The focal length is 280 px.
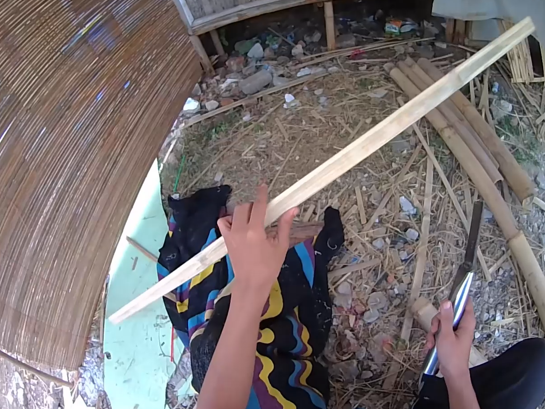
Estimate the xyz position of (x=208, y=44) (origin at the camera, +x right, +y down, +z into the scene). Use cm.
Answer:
(-56.6, -136.8, 206.8)

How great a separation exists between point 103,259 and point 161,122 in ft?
2.684

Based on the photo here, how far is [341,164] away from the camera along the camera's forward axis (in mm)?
349

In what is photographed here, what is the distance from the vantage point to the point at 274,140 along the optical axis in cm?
138.1

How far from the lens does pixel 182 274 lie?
43.8 cm

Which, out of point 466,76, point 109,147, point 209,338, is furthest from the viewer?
point 109,147

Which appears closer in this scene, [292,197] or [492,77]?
[292,197]

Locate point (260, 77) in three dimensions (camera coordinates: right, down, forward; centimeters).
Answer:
(-8.5, -85.6, 173.8)

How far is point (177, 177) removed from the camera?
1444mm

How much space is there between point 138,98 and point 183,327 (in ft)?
3.588

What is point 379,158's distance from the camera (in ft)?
3.704

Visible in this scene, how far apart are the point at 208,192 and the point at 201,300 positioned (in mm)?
527

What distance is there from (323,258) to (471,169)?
0.702 metres

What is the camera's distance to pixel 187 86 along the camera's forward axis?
161.4 cm

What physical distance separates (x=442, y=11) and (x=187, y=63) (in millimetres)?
1718

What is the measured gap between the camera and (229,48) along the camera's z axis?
228.3 centimetres

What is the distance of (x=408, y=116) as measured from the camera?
1.039 feet

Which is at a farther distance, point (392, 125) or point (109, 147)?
point (109, 147)

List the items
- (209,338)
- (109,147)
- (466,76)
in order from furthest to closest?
1. (109,147)
2. (209,338)
3. (466,76)

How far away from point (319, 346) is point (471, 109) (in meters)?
1.228

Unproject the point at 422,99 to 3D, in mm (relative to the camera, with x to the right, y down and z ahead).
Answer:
(195, -135, 303)

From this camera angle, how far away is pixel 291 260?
0.931 metres
